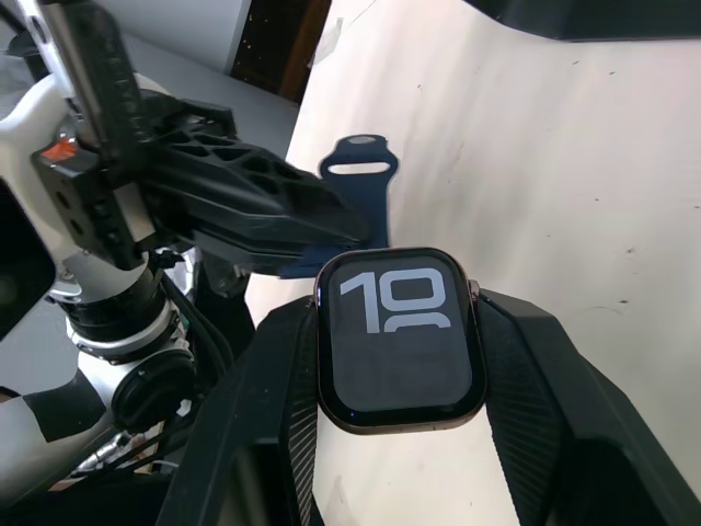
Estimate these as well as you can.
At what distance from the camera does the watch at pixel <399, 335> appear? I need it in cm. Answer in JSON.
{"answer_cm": 8.8}
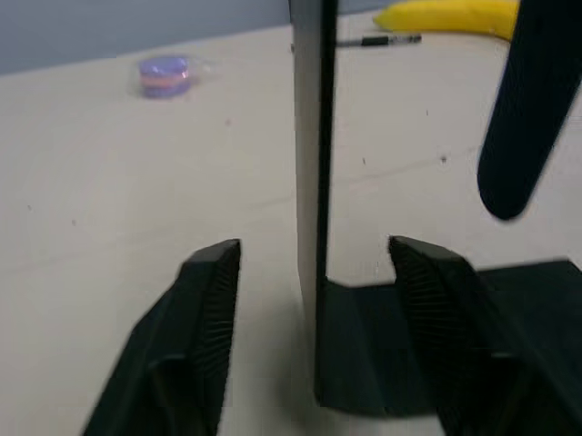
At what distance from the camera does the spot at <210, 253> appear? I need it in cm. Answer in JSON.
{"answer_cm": 8.3}
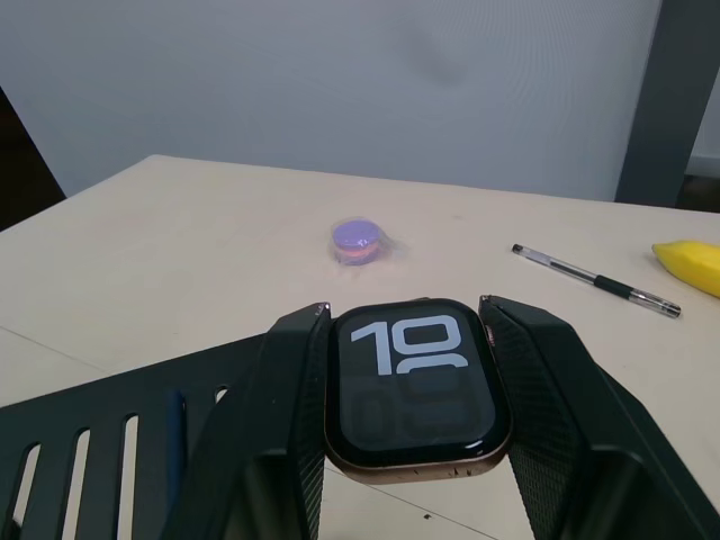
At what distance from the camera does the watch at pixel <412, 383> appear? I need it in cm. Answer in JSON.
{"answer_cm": 8.6}
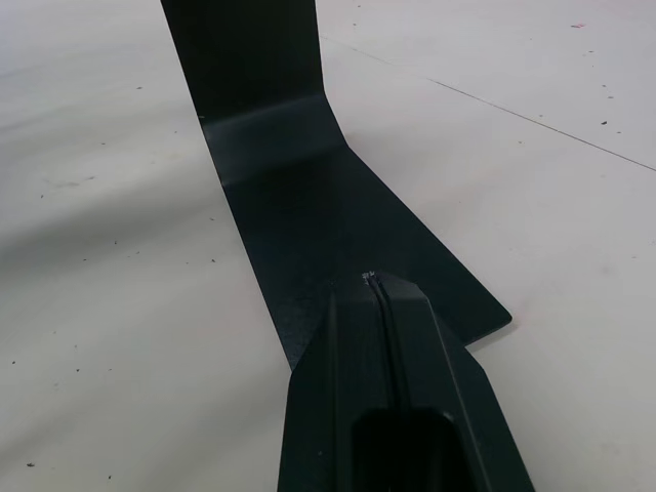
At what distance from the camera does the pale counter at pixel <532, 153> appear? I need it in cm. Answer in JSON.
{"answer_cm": 16.3}
